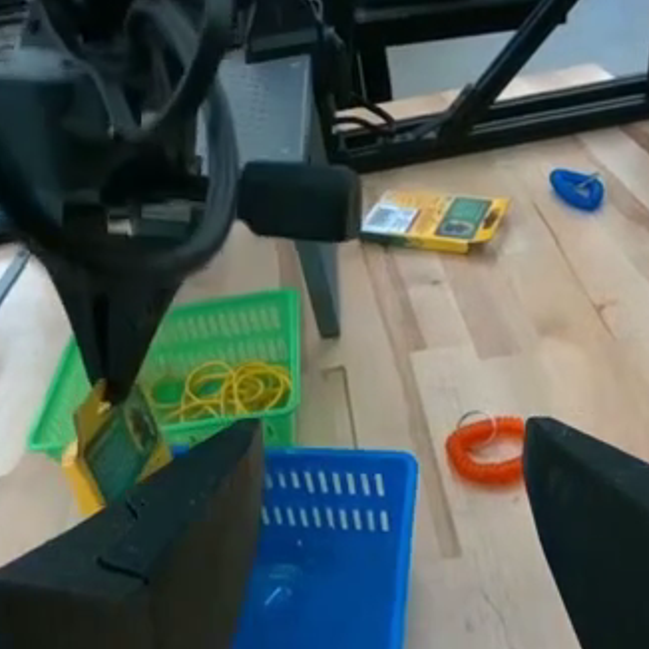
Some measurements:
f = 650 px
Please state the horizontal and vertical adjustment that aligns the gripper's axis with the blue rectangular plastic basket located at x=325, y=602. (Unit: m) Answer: Shift 0.017 meters left and 0.174 meters down.
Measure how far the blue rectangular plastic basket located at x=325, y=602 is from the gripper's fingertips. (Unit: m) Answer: I'd put it at 0.230 meters.
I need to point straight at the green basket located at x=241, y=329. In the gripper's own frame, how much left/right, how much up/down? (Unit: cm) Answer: Move the gripper 7.6 centimeters left and 9.4 centimeters down.
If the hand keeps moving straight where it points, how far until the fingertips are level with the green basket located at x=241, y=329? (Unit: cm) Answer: It's 31.3 centimeters.
